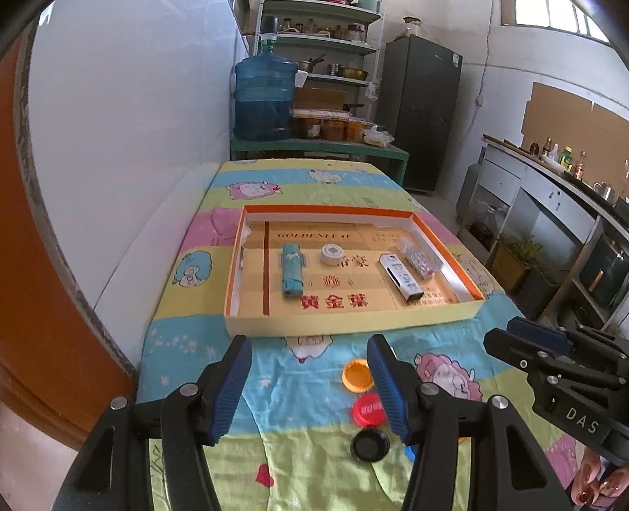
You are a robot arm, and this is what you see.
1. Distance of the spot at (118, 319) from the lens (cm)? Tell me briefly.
The camera sees the spot at (118, 319) at a depth of 17.0 cm.
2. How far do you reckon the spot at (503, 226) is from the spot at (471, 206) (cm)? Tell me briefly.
The 3D distance between the spot at (503, 226) and the spot at (471, 206) comes to 31.3 cm.
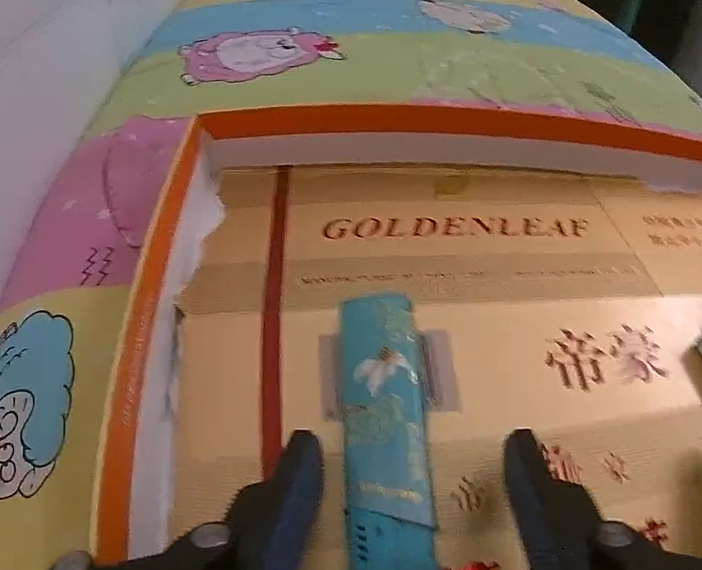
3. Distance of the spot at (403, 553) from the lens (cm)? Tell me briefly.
The camera sees the spot at (403, 553) at a depth of 10.1 cm.
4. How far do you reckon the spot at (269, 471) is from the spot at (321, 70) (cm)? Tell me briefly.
The 3D distance between the spot at (269, 471) and the spot at (321, 70) comes to 25.8 cm.
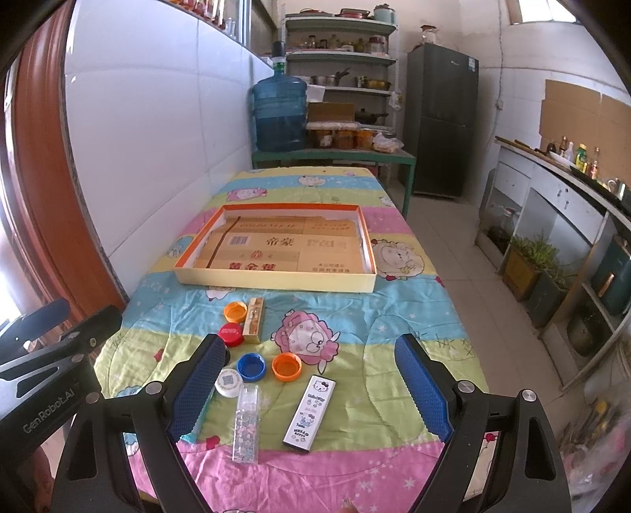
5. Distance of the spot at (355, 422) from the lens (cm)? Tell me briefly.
The camera sees the spot at (355, 422) at a depth of 19.7 cm.
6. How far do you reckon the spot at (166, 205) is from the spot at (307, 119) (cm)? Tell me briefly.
The 3D distance between the spot at (166, 205) and the spot at (307, 119) comes to 93.8 cm.
